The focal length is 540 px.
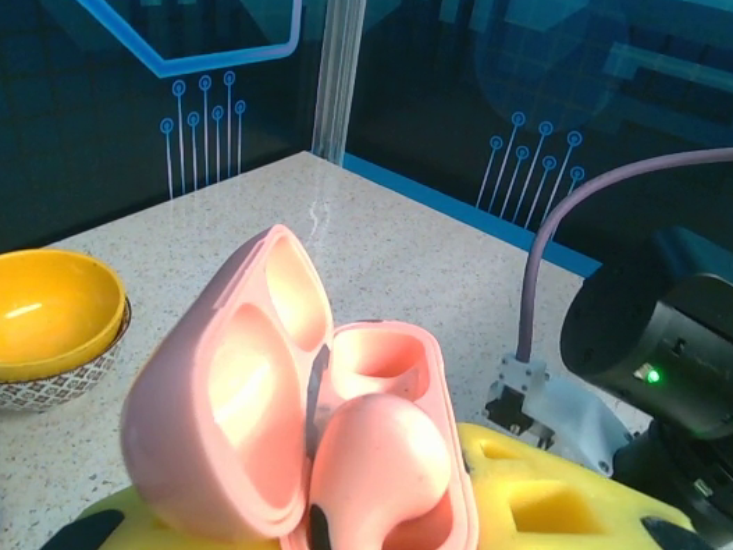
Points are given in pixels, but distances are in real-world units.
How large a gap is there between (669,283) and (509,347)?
328 mm

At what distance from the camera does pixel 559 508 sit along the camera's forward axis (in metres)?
0.071

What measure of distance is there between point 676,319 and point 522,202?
21.32 inches

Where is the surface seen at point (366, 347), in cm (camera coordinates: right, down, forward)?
(0.0, 1.3, 9.8)

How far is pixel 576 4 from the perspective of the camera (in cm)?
57.8

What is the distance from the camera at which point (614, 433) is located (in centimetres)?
29.0

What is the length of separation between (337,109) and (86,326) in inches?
20.25

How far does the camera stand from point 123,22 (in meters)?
0.502

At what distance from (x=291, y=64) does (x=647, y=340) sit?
63.8 centimetres

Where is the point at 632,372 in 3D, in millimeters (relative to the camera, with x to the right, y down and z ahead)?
(96, 35, 195)

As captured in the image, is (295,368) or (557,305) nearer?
(295,368)

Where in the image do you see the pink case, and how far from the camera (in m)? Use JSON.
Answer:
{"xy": [227, 412], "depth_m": 0.058}

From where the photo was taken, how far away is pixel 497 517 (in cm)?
6.4

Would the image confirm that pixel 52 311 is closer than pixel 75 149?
Yes

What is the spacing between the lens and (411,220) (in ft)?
2.229

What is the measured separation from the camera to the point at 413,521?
63 mm

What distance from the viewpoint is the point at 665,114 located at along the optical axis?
22.62 inches

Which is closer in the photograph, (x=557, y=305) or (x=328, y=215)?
(x=557, y=305)
